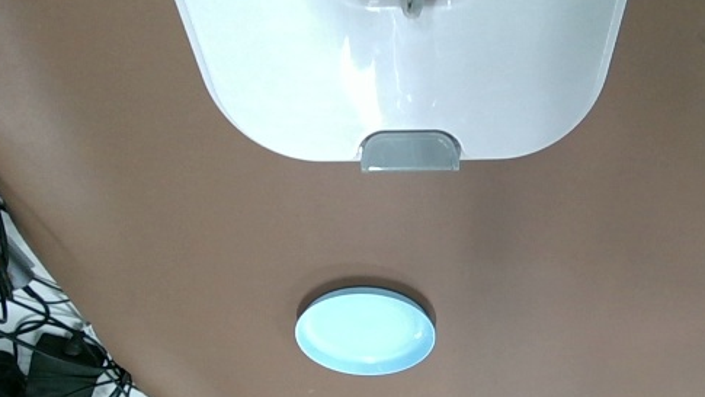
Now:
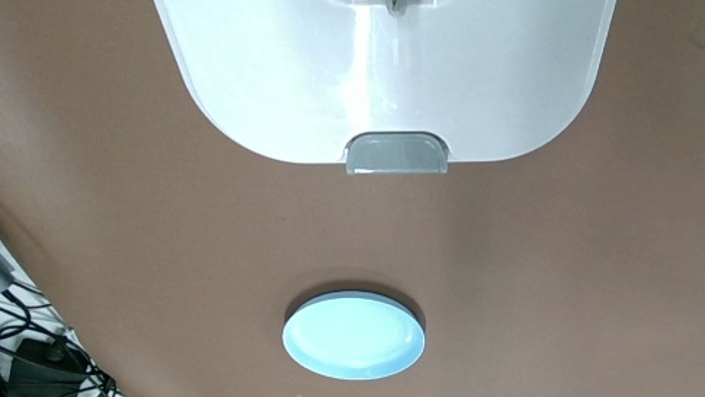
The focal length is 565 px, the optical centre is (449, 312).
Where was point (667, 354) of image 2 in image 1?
[677, 350]
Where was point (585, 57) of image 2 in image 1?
[595, 56]
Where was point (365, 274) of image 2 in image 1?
[377, 270]
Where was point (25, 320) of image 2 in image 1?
[44, 315]
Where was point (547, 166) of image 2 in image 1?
[557, 163]
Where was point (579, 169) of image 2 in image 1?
[589, 166]
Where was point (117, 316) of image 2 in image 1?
[133, 311]
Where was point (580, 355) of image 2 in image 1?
[589, 351]
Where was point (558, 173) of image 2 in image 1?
[568, 171]
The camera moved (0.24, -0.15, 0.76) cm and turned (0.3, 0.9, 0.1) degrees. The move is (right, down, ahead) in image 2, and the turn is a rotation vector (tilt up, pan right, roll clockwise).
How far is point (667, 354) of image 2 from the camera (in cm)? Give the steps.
In image 1: (677, 350)
Lens distortion: small
Corrected for the turn = (677, 350) rotated by (-0.3, -0.9, -0.1) degrees = (667, 352)
Disparity in y = 352 - 354 = -2 px, too small to triangulate
Depth by eye ≈ 85.0 cm
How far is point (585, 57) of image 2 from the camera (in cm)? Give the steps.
In image 1: (595, 56)
Lens distortion: small
Corrected for the turn = (595, 56) rotated by (-0.3, -0.9, -0.1) degrees = (585, 60)
Disparity in y = 60 - 57 = 3 px, too small to triangulate
Depth by eye ≈ 31.6 cm
